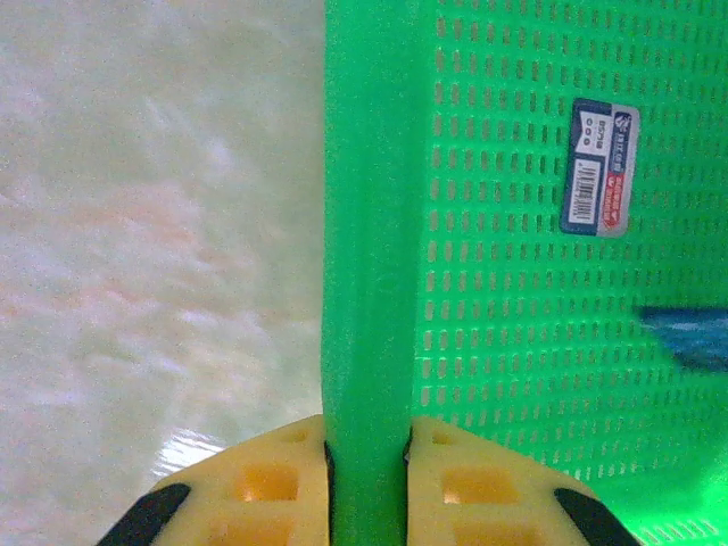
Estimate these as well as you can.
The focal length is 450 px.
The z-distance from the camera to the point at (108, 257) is 188 millimeters.
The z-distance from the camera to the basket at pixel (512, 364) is 179 millimeters.
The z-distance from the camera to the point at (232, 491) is 67 millimeters.
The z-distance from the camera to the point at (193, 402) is 200 millimeters.
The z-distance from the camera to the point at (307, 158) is 192 millimeters.
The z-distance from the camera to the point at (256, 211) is 192 millimeters.
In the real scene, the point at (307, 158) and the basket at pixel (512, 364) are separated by 121 millimeters, point to point.
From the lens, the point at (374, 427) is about 70 millimeters away.
